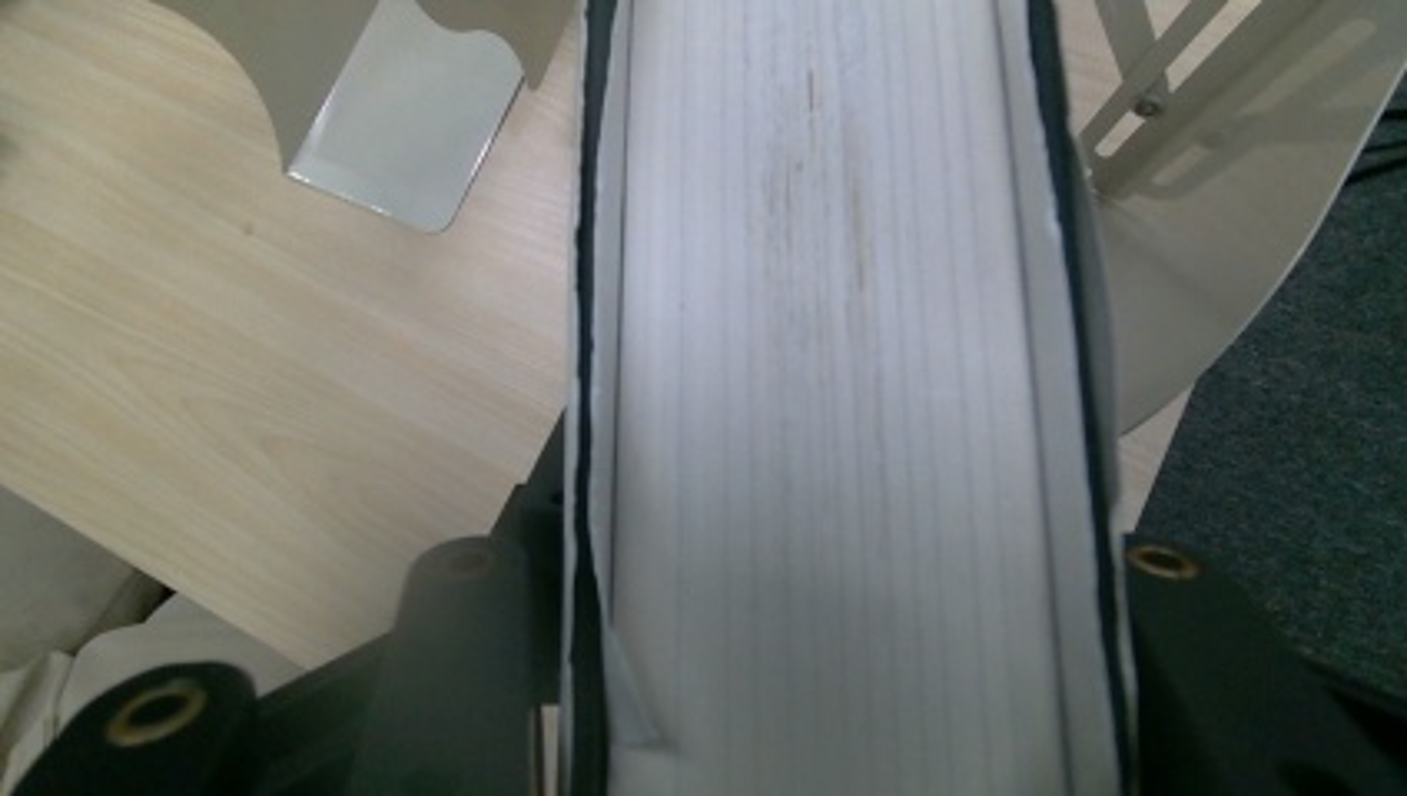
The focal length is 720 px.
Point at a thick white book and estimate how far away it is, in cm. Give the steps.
Pixel: (847, 635)
Endpoints: (575, 398), (1096, 398)
Apparent size = 1096 - 575 = 521 px
True size ≈ 4.9 cm
Depth = focal length · true size / apparent size = 720 · 4.9 / 521 = 6.8 cm
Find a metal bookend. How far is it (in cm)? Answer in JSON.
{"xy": [389, 84], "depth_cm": 33.2}
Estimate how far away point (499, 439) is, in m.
0.30
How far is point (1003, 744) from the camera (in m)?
0.06
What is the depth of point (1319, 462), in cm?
86.4
